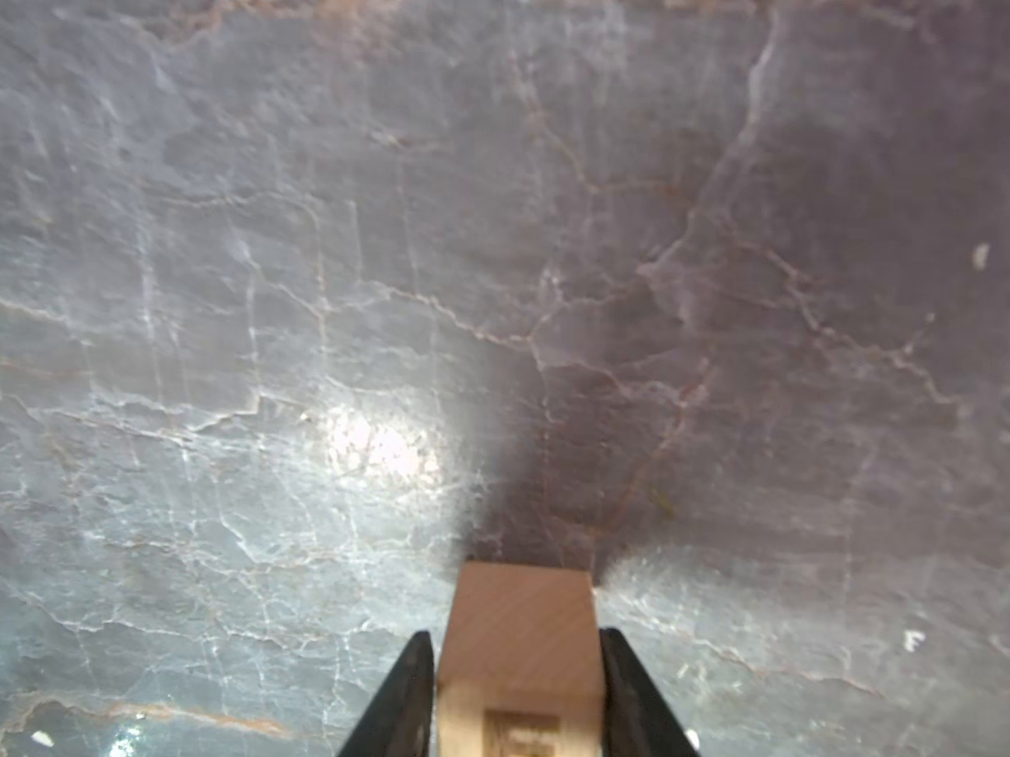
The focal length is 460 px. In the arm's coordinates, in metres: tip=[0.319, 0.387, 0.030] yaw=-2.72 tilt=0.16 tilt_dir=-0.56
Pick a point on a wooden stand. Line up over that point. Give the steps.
Wooden stand: pixel (520, 678)
Spot straight below the gripper: (513, 662)
Error right in the picture ≈ 0.002 m
Error up in the picture ≈ 0.009 m, ignoring height (the point only appears below the landing spot because of the viewpoint)
Picture right, in the arm's axes = (cos(yaw), sin(yaw)) = (cos(-2.72), sin(-2.72)) = (-0.912, -0.409)
Picture up, in the arm's axes = (-sin(yaw), cos(yaw)) = (0.409, -0.912)
Move = error right * picture right + error up * picture up = 0.002 * (-0.912, -0.409) + 0.009 * (0.409, -0.912) = (0.002, -0.009) m
Target = tip + move = (0.319, 0.387) + (0.002, -0.009) = (0.321, 0.378) m
Length of the move = sqrt(0.002^2 + (-0.009)^2) = 0.009 m
Already lined up (within 0.02 m)? 0.009 < 0.02, so yes
